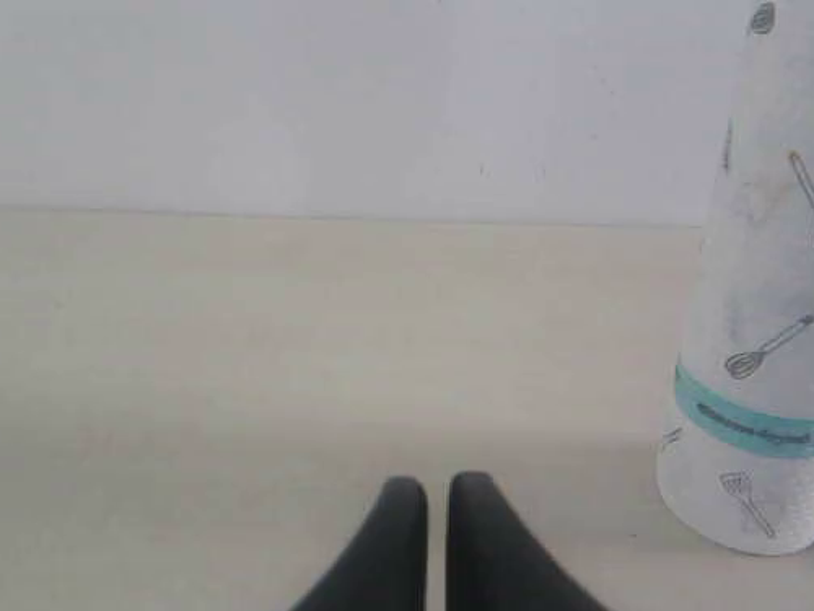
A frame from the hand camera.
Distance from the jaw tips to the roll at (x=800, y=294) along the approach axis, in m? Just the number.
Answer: 0.191
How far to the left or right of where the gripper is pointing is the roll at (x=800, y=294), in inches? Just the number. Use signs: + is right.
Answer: 5.3
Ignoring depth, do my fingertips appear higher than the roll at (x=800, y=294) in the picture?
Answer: no
